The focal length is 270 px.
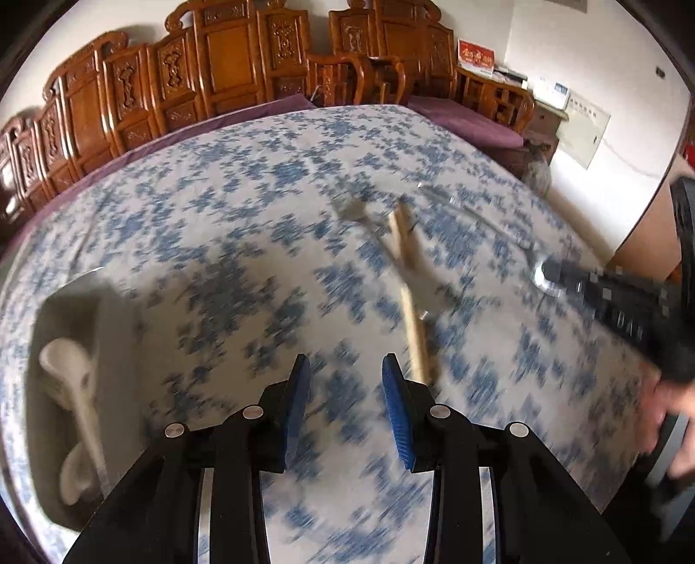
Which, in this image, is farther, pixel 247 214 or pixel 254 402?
pixel 247 214

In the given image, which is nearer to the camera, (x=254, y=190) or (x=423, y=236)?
(x=423, y=236)

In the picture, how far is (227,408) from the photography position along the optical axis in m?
0.16

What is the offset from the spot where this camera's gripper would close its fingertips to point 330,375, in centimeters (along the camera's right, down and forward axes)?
(-1.1, 1.9, 4.3)

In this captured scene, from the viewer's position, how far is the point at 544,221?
0.969ft

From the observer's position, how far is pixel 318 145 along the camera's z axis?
369 mm

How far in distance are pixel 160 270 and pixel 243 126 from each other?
38.9 cm

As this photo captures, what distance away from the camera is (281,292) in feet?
0.69

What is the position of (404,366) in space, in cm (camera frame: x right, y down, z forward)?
(4.0, 5.0, 17.8)

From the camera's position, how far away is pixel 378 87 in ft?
2.23

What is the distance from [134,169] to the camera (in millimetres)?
366

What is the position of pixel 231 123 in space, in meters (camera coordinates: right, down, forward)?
(-0.411, -0.613, 0.742)

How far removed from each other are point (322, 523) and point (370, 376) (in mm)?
105

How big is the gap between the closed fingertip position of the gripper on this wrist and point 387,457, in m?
0.07

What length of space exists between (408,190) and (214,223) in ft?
0.75

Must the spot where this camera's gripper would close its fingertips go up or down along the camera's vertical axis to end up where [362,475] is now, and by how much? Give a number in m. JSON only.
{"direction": "down", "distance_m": 0.075}

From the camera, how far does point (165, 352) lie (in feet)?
0.57

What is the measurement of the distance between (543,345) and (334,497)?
0.679 ft

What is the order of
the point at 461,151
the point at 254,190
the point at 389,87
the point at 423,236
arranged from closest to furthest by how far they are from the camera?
the point at 423,236
the point at 254,190
the point at 461,151
the point at 389,87

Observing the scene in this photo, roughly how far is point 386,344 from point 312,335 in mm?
53

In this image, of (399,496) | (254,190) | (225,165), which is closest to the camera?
(399,496)

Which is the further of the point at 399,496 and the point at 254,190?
the point at 254,190

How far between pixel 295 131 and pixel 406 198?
27.1 centimetres

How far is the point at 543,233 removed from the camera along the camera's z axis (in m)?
0.28

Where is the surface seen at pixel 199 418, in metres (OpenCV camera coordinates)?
(-0.101, 0.084, 0.149)

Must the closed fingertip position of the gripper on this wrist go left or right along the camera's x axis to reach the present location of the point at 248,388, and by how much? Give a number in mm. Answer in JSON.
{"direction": "left", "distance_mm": 67}

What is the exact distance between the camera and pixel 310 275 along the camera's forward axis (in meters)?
0.22
